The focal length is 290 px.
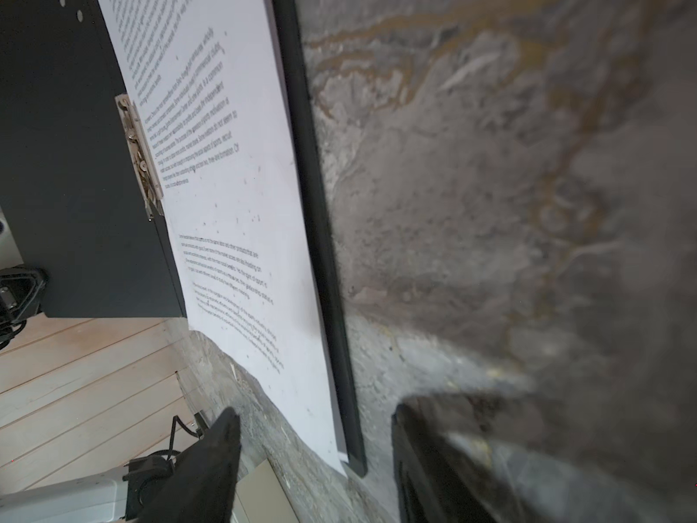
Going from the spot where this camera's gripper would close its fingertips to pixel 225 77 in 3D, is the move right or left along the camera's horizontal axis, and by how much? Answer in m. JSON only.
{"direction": "left", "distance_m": 0.032}

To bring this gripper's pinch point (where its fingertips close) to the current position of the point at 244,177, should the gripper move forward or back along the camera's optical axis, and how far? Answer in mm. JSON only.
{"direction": "forward", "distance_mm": 20}

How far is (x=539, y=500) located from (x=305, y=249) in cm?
8.5

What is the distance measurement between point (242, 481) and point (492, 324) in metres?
0.26

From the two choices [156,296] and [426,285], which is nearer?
[426,285]

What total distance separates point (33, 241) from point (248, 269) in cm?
37.3

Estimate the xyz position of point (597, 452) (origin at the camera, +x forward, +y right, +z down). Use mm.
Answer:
(61, 46, 33)

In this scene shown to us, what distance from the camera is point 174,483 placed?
0.196 ft

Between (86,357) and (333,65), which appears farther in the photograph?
(86,357)

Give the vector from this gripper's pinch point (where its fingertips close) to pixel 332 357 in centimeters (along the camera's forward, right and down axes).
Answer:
(2.3, 0.6, -1.3)

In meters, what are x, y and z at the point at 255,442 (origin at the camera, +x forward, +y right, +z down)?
(0.267, -0.088, 0.158)

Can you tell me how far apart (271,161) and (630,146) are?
3.39 inches

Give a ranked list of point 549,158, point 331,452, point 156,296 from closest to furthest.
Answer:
point 549,158
point 331,452
point 156,296

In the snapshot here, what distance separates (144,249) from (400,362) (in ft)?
0.87

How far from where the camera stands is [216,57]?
0.10m

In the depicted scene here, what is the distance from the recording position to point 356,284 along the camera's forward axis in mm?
95

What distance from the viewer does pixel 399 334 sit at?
8.8cm

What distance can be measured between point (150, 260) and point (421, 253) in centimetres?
27.2

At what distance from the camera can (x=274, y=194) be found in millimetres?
103

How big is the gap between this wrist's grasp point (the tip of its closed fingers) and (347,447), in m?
0.05

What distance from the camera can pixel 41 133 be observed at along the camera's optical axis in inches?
9.55

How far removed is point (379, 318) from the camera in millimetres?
92

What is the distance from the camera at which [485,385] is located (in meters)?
0.07

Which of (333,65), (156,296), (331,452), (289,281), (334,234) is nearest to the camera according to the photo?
(333,65)

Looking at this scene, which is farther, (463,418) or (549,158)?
(463,418)

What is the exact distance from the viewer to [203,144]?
13.1 cm

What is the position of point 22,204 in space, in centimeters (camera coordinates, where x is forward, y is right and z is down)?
(29.2, -37.7, -6.2)
